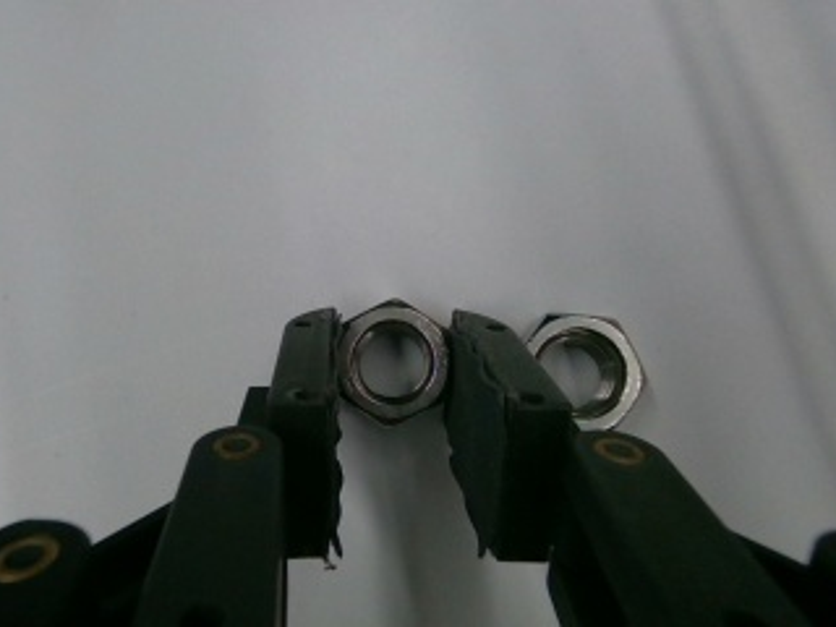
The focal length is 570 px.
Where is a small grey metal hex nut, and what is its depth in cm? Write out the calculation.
Location: (387, 320)
Edge pixels: (351, 320), (432, 401)
Size in pixels = sqrt((432 - 351)^2 + (401 - 320)^2) = 115 px
True size ≈ 1.8 cm
Depth = focal length * true size / size in pixels = 570 * 1.8 / 115 = 8.9 cm
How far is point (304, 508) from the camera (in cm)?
7.3
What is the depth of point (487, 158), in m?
0.119
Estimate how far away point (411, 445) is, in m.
0.113
